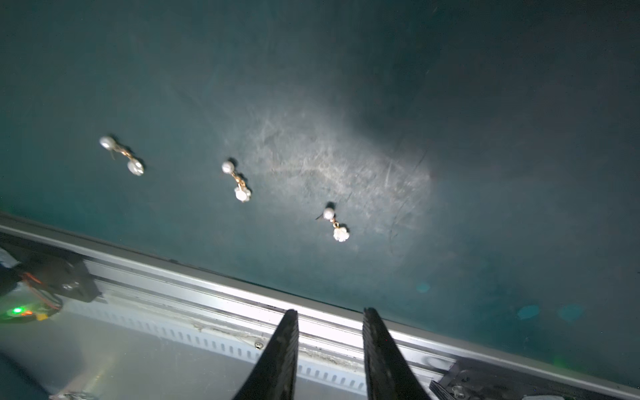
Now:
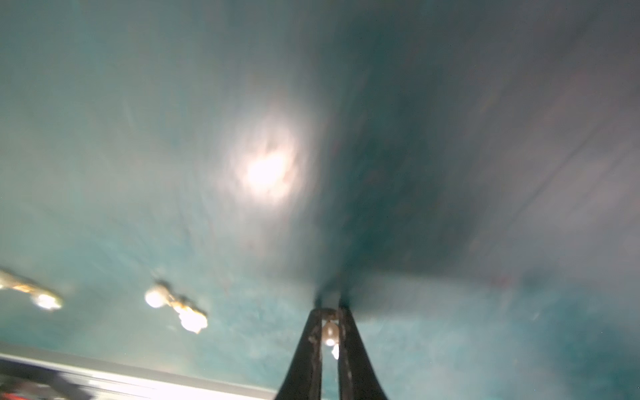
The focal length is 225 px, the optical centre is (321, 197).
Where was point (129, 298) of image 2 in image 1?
[196, 175]
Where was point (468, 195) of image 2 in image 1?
[415, 119]
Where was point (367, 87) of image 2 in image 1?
[378, 55]
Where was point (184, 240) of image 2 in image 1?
[258, 129]
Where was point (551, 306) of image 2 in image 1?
[451, 197]
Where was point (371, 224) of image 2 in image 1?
[368, 130]
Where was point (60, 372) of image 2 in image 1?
[89, 254]
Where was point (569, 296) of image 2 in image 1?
[459, 190]
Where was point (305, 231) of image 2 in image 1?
[332, 131]
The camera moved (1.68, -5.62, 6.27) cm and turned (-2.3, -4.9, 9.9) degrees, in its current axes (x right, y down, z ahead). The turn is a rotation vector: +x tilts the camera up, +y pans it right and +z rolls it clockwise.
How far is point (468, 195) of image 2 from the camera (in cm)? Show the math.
Match in image 1: (415, 119)
Lens distortion: small
With the camera's turn undone = (415, 119) rotated by (2.3, 4.9, -9.9) degrees = (423, 88)
Disparity in y = 88 − 195 = -107 px
Pixels from centre = 88 − 197 = -109 px
Depth = (focal length × move down − pixels from centre × move ahead) / disparity = (225 × (-5.62) − (-109) × 6.27) / (-107) = (-1264.5 − (-683.43)) / (-107) = -581.07 / (-107) = 5.4 cm
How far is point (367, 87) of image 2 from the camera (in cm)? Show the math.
Match in image 1: (378, 55)
Lens distortion: small, but non-square pixels can throw off triangulation
Depth by eye ≈ 5.1 cm
